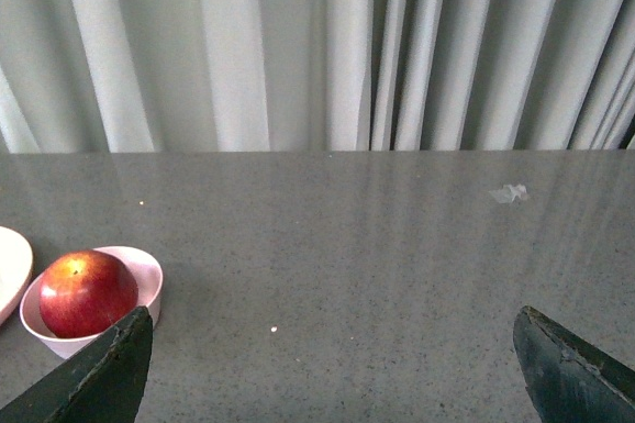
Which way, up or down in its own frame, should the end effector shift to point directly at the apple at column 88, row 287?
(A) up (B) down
B

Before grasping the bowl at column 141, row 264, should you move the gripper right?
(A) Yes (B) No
B

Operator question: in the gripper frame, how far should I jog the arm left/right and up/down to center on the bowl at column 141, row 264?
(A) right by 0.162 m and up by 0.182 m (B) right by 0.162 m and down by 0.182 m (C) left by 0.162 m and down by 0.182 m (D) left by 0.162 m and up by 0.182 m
C

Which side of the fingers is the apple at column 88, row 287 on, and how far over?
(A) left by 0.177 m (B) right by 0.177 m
A

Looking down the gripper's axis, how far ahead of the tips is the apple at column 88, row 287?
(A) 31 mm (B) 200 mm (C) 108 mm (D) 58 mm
B

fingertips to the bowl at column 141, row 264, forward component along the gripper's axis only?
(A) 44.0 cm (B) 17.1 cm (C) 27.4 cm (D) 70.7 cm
C

